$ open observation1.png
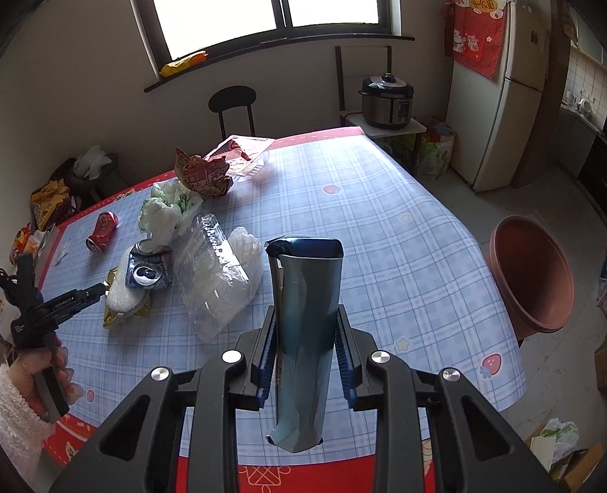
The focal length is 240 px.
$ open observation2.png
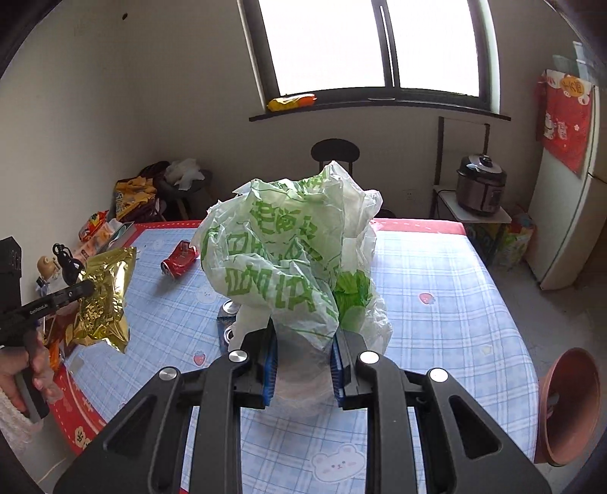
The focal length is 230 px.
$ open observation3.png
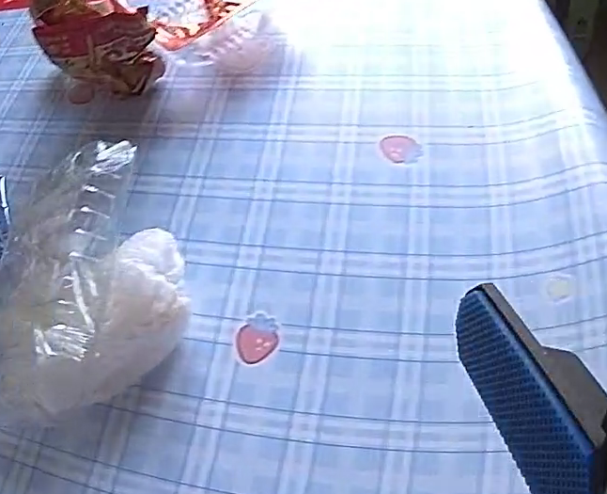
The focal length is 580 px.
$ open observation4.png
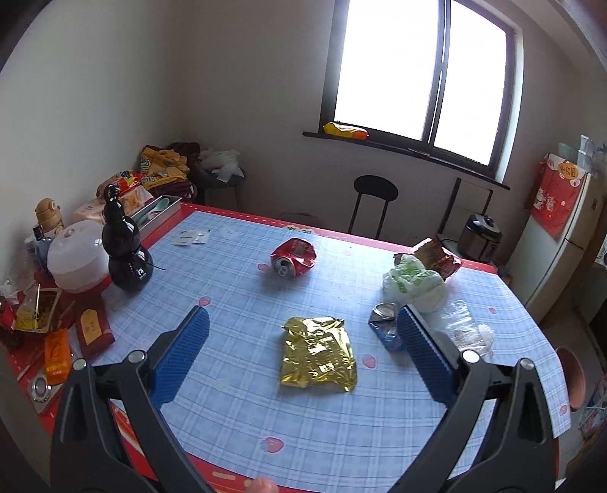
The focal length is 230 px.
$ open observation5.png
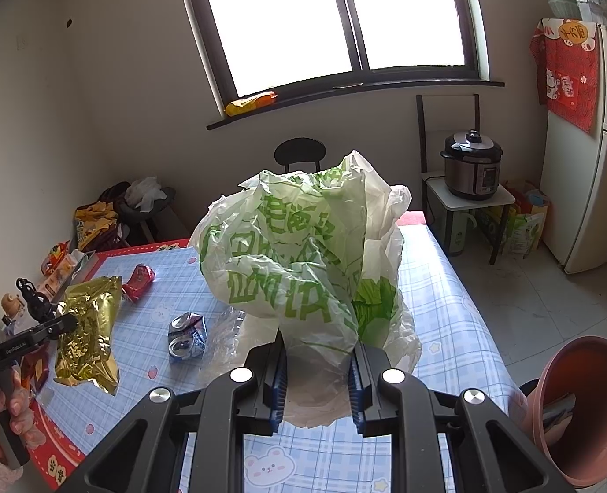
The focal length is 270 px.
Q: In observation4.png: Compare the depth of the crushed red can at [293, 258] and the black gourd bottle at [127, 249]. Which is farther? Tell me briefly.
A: the crushed red can
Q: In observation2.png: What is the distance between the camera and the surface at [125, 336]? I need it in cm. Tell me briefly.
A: Roughly 20.5 cm.
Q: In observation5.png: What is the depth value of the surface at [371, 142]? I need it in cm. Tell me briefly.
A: 126.1 cm, roughly.
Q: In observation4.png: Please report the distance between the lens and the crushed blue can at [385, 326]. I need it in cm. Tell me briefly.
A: Its depth is about 40.3 cm.
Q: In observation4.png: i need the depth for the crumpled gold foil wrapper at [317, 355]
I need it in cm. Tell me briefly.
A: Roughly 32.8 cm from the viewpoint.
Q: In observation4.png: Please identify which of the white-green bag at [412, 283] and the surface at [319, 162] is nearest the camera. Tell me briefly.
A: The white-green bag at [412, 283] is nearer.
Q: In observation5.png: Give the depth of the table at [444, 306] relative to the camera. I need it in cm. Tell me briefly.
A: Estimated at 34.5 cm.
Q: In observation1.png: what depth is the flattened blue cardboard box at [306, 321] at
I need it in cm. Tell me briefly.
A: Its depth is about 9.5 cm.
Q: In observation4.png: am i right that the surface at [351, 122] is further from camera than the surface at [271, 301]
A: yep
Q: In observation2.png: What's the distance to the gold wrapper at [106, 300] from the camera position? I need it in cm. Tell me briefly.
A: Around 19.7 cm.
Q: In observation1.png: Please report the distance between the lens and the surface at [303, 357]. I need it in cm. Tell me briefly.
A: Somewhere near 9.6 cm.
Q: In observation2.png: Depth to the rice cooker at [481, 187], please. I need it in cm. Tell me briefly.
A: Close to 81.6 cm.
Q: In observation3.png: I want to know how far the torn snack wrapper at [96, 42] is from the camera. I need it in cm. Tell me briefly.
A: Somewhere near 34.5 cm.
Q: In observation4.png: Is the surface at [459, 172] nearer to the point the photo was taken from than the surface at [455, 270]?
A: nope
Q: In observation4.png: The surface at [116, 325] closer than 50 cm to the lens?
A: yep
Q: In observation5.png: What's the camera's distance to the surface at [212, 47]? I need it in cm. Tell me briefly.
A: Looks like 104.5 cm.
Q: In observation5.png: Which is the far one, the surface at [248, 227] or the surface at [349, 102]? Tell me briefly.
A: The surface at [349, 102], it's more distant.
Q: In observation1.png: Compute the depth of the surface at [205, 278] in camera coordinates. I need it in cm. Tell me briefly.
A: Maybe 28.8 cm.
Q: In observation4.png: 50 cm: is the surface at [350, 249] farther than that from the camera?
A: yep
